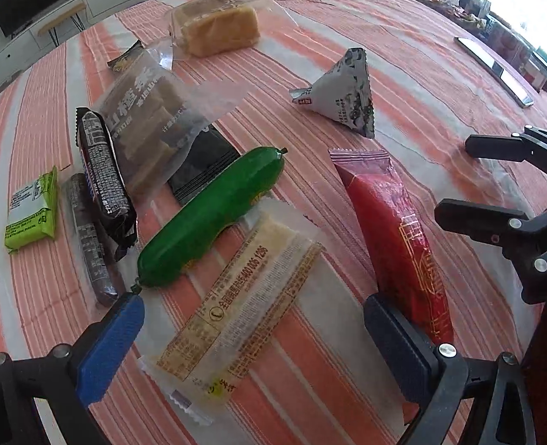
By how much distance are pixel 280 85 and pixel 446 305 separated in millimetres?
194

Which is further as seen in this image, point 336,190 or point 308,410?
point 336,190

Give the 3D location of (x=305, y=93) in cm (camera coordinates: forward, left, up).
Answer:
(17.2, -2.4, 9.3)

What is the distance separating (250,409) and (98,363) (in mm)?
79

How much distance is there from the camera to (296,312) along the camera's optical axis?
12.6 centimetres

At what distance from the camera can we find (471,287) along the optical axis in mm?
130

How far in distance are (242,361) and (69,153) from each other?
0.21 m

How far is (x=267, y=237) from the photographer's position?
5.50 inches

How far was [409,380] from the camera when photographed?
0.216ft

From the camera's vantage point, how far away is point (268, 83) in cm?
19.7

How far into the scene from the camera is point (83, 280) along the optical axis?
4.99 inches

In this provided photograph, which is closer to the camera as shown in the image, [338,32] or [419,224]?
[419,224]

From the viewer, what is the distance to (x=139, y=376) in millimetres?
108

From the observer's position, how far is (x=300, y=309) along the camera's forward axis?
0.13 m

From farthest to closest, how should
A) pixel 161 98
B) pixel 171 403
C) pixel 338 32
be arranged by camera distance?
1. pixel 338 32
2. pixel 161 98
3. pixel 171 403

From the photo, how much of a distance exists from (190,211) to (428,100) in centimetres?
23.4

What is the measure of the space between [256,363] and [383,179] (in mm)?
111

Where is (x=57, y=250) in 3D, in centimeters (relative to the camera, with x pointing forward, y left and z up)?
(13.4, 14.8, -2.0)

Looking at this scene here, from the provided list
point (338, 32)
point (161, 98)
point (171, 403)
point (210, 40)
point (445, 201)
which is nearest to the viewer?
point (171, 403)

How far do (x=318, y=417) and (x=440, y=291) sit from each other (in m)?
0.08

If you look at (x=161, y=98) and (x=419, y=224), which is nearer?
(x=419, y=224)

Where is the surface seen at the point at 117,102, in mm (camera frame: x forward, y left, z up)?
(153, 114, 89)

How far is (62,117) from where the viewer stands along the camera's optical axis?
0.19 metres
